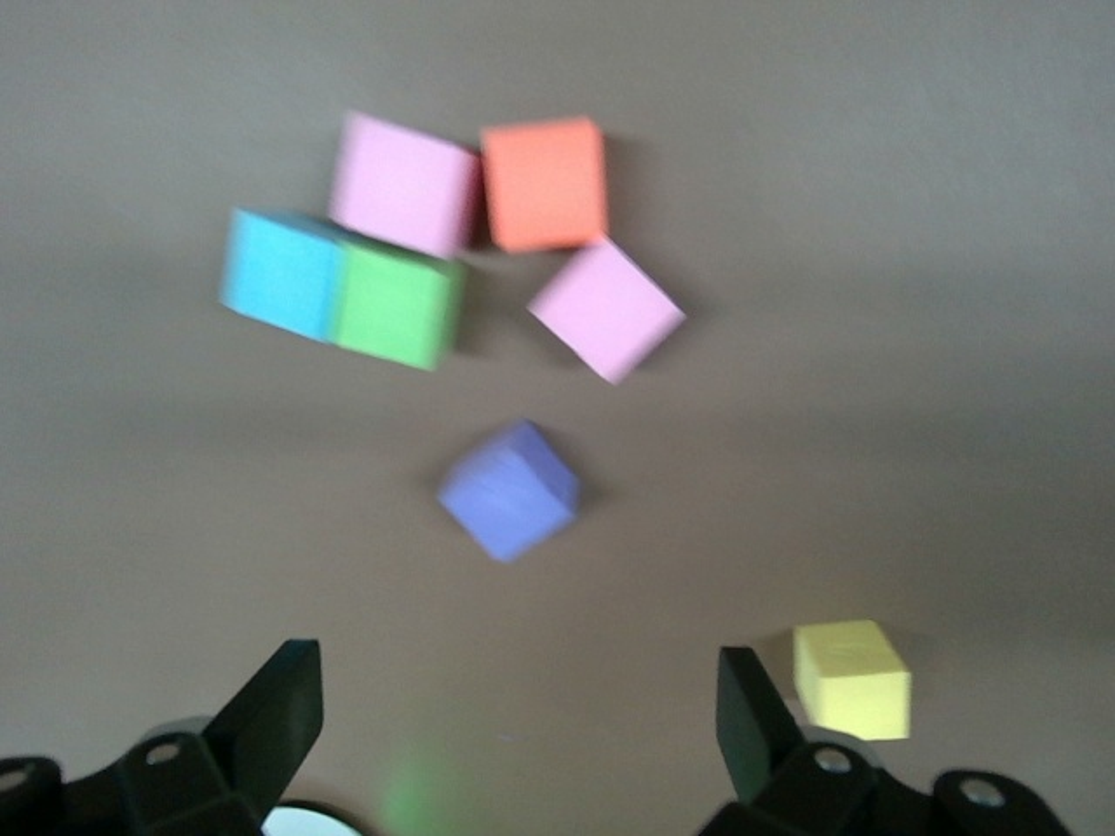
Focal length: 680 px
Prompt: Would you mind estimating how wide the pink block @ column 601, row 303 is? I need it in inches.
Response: It's about 2.7 inches across.

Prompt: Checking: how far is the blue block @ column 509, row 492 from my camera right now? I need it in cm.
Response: I'd say 43.2 centimetres.

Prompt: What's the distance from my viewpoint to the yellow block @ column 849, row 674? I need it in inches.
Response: Estimated at 18.3 inches.

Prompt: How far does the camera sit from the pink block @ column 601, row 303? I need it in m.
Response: Around 0.390 metres.

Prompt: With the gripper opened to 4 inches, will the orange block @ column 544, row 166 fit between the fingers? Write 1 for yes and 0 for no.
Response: 1

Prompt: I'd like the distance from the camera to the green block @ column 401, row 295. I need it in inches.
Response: I'd estimate 15.5 inches.

